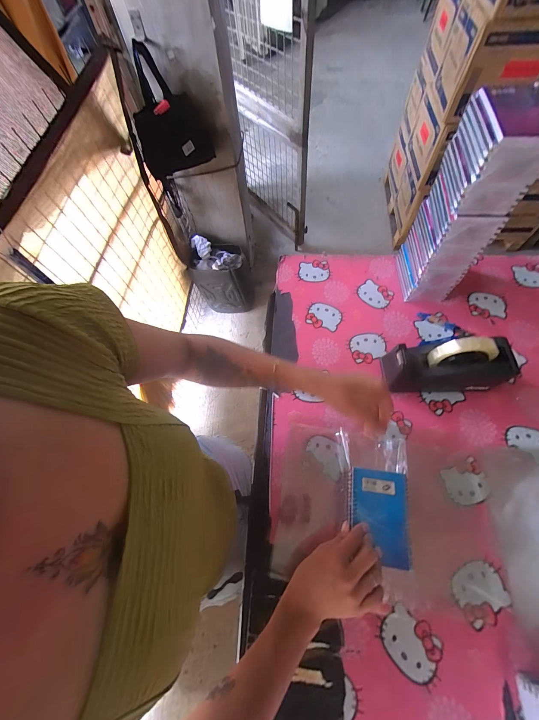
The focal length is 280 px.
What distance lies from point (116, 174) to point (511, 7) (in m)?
1.565

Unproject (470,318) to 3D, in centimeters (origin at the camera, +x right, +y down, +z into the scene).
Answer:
(46.4, -9.4, 64.9)

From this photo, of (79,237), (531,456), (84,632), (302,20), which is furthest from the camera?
(302,20)

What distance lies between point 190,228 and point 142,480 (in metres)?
1.609

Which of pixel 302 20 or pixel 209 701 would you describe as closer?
pixel 209 701

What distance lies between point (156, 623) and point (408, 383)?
0.510 m

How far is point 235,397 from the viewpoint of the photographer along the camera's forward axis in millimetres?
1521

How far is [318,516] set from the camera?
48.7cm

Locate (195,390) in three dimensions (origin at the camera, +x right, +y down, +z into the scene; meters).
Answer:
(-0.421, 0.175, 1.563)

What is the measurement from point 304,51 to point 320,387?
1745 mm

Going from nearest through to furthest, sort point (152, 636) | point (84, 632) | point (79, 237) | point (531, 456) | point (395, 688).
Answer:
point (84, 632) → point (152, 636) → point (395, 688) → point (531, 456) → point (79, 237)

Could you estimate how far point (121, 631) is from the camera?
0.592 ft

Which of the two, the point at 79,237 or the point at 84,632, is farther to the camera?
the point at 79,237

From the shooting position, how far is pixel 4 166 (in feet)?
2.200

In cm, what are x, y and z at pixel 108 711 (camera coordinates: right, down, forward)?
(-9.9, 21.5, 16.6)

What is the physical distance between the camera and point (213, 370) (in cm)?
41.6

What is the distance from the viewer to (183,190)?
4.480ft

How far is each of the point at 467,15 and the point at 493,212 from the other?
1.562 metres

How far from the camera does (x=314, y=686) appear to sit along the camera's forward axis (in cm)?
39.3

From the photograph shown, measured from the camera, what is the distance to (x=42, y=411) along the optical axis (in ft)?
0.605

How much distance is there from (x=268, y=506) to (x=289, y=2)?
6.668ft

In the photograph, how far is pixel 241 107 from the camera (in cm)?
172.4

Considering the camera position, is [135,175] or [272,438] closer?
[272,438]
